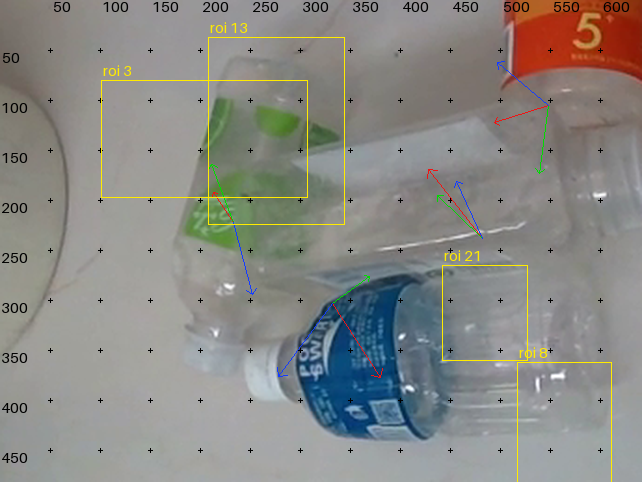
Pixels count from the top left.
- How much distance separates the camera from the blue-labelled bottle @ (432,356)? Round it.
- It's about 0.30 m away.
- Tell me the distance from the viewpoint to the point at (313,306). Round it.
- Its depth is about 0.38 m.
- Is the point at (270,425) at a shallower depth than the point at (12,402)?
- yes
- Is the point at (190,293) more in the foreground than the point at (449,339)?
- no
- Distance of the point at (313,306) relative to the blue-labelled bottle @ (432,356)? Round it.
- It's about 0.09 m.
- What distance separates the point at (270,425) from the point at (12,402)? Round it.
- It's about 0.22 m.
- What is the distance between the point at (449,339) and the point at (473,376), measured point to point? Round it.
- Somewhere around 0.02 m.
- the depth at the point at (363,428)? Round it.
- Close to 0.31 m.
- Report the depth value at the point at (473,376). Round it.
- I'd say 0.30 m.
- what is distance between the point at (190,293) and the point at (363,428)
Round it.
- 0.12 m
